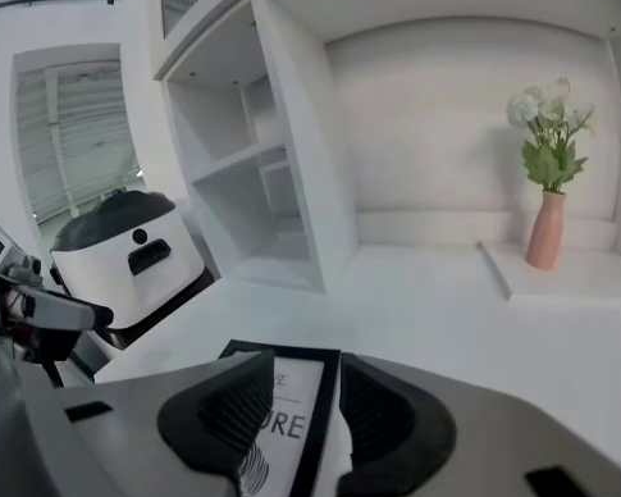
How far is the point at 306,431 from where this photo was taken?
13.0 centimetres

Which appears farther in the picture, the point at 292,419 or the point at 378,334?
the point at 378,334

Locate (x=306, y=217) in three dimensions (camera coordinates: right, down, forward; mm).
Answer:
(-5, -45, 273)

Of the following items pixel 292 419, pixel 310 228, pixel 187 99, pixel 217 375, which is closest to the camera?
pixel 217 375

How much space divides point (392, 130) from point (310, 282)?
1.204 feet

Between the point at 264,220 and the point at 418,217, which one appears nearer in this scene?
the point at 418,217

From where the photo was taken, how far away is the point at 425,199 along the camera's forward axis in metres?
0.395

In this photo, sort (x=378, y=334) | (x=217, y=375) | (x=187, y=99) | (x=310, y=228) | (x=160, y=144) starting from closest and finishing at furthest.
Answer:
(x=217, y=375)
(x=378, y=334)
(x=310, y=228)
(x=187, y=99)
(x=160, y=144)

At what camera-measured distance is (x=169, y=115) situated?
0.318m

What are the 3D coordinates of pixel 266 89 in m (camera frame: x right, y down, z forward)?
(-0.117, -0.434, 0.442)

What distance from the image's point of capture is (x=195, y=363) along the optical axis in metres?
0.224

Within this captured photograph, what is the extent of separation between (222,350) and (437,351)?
0.919 ft

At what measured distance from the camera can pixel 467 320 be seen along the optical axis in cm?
20.0

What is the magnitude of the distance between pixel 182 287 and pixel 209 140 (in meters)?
0.562

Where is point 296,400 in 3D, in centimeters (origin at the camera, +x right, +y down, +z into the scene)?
(-1.4, 14.9, 15.9)

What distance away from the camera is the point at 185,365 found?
22.2cm

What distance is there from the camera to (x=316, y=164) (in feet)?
0.945

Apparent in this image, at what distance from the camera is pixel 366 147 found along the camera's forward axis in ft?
1.355

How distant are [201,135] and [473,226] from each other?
0.639 metres

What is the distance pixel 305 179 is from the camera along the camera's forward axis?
0.259m

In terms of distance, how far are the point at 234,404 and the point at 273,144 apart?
28.3cm

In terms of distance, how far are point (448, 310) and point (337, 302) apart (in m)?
0.166

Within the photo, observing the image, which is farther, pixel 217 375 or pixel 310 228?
pixel 310 228
